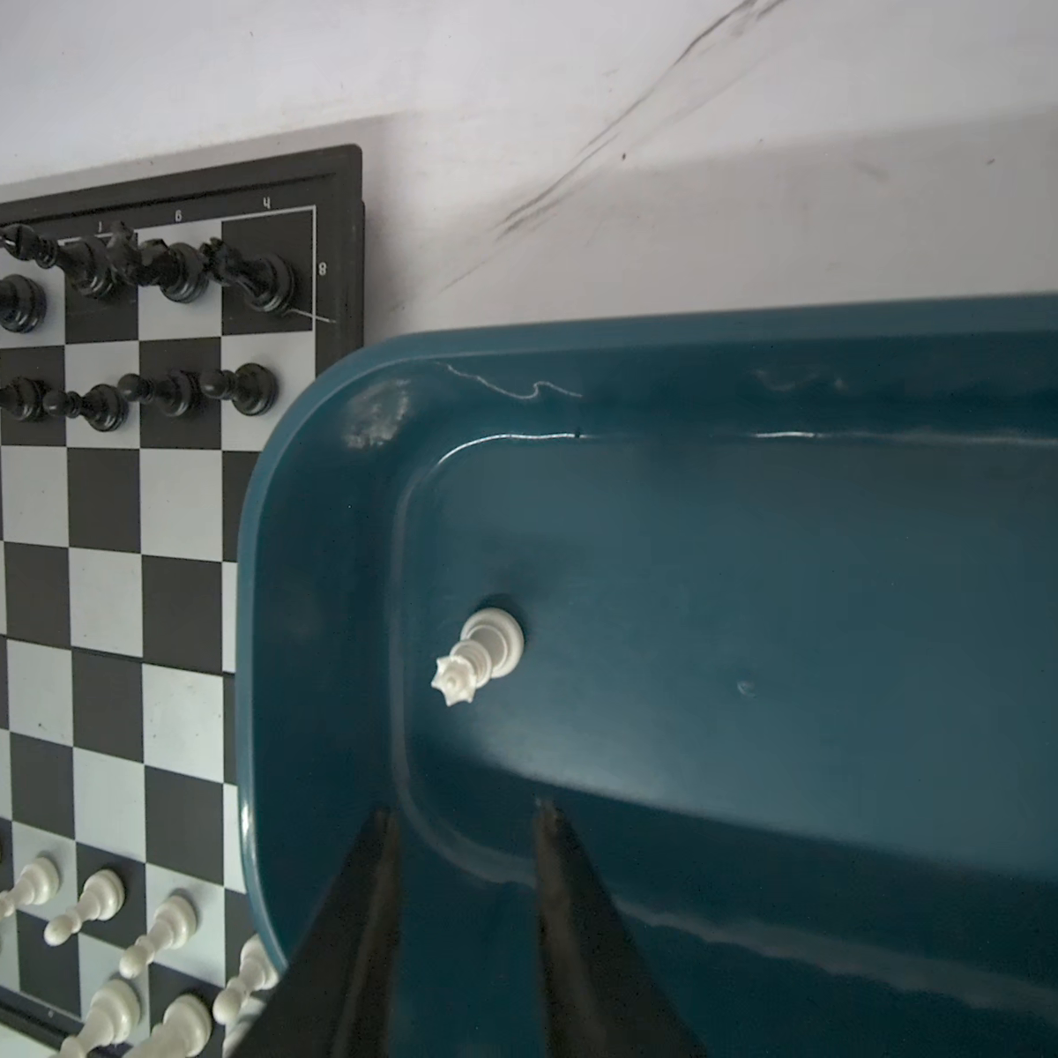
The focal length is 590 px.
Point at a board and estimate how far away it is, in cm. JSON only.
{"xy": [8, 570], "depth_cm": 23.6}
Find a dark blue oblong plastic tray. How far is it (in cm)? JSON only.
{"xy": [901, 567], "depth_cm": 15.2}
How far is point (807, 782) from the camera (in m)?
0.162
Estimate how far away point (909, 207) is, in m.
0.150
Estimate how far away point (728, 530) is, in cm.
16.5
